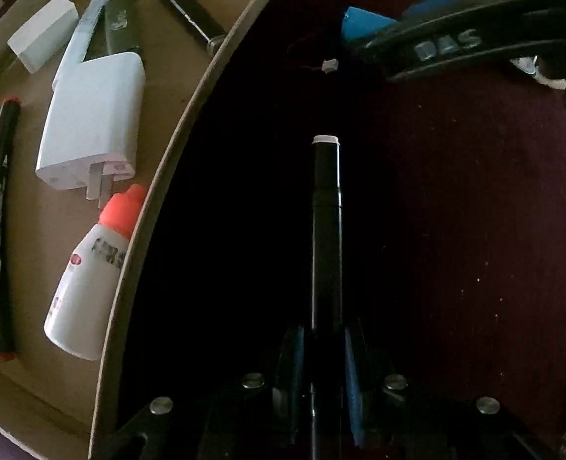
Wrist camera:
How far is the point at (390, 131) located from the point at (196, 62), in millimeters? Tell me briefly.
The distance from the point at (390, 131) to the point at (196, 62) is 115 mm.
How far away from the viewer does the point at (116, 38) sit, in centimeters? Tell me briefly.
The camera sees the point at (116, 38) at a depth of 13.7 cm.
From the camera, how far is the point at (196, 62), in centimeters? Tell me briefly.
The point at (196, 62) lies at roughly 14.6 cm from the camera.
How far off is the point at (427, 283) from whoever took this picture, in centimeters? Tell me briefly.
In camera coordinates, the point at (427, 283) has a depth of 13.6 cm.
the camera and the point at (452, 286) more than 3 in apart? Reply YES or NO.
YES
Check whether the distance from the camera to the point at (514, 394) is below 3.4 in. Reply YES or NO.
NO
